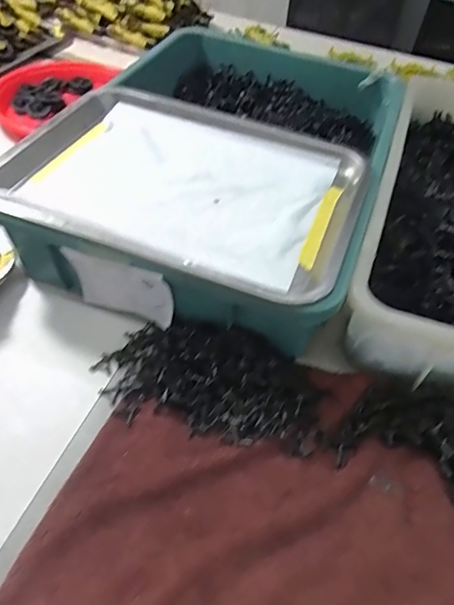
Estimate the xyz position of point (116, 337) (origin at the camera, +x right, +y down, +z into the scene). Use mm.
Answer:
(-111, 37, 438)

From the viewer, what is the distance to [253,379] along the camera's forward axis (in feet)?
1.25

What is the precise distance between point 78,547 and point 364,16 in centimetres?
201.9

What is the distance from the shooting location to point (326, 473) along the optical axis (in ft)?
1.15

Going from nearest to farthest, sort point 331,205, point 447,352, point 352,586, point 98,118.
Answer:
point 352,586
point 447,352
point 331,205
point 98,118

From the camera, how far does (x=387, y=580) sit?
0.30 m

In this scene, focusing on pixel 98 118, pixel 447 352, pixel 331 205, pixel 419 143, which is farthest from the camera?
pixel 419 143

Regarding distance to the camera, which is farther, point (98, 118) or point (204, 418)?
point (98, 118)

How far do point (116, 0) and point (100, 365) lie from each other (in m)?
0.80

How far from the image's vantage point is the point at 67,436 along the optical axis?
370mm

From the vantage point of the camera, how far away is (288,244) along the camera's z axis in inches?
16.56

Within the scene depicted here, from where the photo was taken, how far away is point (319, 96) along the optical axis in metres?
0.71

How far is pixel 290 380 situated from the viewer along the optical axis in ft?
1.28

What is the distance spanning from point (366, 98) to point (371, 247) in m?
0.39

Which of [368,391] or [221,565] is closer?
[221,565]

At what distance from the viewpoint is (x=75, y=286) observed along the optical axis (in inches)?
18.17

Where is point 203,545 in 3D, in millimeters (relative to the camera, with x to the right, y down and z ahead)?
(-18, 183, 308)

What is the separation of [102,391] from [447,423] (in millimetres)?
310

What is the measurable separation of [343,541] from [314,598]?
0.05m

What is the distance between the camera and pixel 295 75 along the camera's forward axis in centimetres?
71.6

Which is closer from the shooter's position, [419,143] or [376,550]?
[376,550]

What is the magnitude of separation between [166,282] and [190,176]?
0.14 metres

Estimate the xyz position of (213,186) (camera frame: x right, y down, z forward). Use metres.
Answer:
(-0.013, -0.119, 0.465)
